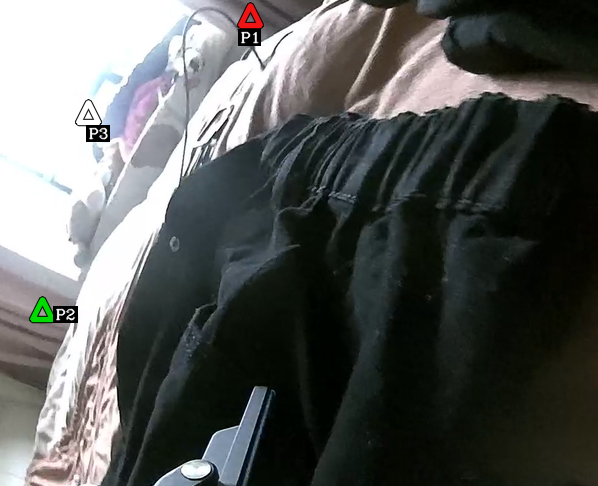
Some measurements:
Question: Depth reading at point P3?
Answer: 1.91 metres

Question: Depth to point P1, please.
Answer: 1.26 metres

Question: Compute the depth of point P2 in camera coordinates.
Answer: 1.25 metres

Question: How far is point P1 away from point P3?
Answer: 1.18 metres

